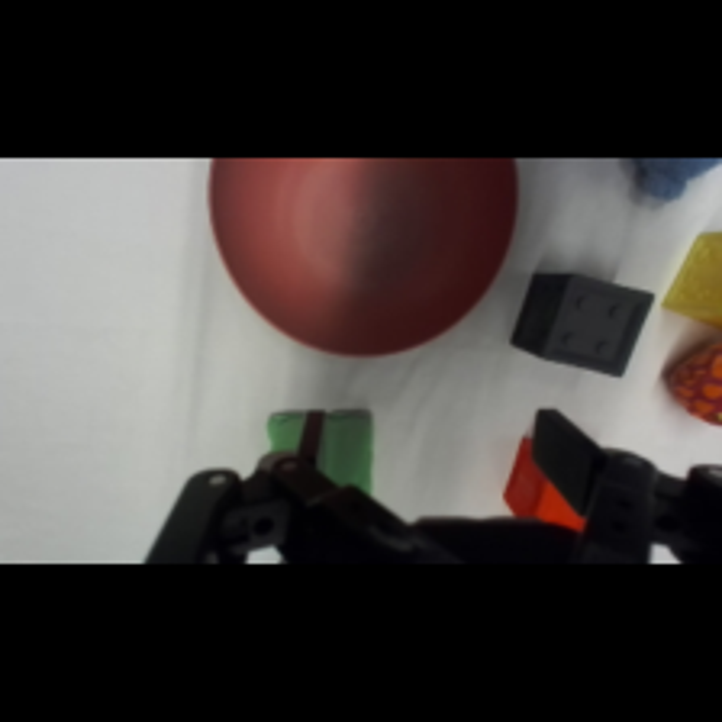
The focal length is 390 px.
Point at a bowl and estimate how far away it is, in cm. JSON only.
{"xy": [365, 249], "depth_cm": 28.1}
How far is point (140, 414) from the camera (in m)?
0.311
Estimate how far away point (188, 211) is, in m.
0.277
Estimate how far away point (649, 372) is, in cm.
30.2
